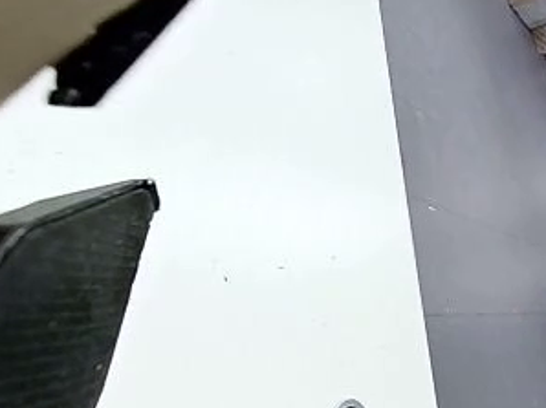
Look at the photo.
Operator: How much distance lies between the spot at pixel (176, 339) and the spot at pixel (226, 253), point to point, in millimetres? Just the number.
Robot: 56
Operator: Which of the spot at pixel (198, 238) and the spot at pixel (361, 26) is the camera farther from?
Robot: spot at pixel (361, 26)
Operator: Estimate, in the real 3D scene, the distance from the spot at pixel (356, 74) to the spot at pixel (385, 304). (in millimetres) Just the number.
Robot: 206
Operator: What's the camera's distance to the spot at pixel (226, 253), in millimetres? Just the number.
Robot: 315
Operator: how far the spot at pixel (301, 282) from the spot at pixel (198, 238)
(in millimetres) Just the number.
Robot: 86
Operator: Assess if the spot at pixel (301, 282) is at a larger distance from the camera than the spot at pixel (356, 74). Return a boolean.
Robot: False
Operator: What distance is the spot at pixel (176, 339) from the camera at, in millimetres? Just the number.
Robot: 276
